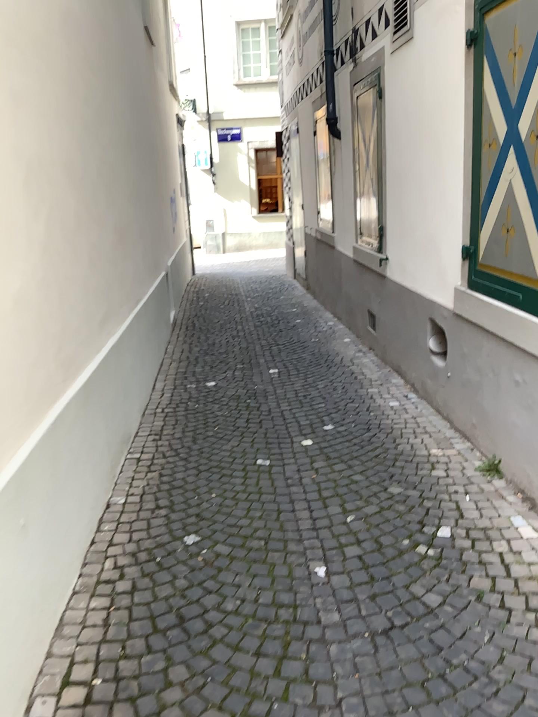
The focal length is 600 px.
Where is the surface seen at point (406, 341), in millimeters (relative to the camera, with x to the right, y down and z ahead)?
(1116, -72, 4816)

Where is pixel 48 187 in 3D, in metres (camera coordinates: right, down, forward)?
(-0.89, -0.66, 2.42)

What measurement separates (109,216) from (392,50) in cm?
252

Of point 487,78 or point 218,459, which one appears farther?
point 218,459

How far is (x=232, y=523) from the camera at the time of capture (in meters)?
2.89

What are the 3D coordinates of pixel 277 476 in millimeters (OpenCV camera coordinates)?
(54, 712, 3387)

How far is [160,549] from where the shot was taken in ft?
8.77

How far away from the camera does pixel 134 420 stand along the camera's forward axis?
13.4ft

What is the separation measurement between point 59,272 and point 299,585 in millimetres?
1636

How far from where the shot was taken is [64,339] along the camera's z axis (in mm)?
2551

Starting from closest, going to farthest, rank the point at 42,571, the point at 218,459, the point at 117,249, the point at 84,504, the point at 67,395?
the point at 42,571 → the point at 67,395 → the point at 84,504 → the point at 218,459 → the point at 117,249

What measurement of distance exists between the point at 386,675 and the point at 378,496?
3.88 feet

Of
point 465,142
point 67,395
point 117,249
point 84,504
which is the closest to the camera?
point 67,395

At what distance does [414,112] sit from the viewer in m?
4.11

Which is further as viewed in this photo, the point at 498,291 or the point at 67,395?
the point at 498,291

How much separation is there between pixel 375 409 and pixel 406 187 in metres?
1.67

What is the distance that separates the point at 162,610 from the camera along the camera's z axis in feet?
7.45

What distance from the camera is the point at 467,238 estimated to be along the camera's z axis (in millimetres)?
3244

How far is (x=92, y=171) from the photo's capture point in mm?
3270

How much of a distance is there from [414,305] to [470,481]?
1.75 m

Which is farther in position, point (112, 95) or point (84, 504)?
point (112, 95)

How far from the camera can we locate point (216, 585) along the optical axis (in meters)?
2.42

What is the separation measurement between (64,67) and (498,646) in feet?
9.85
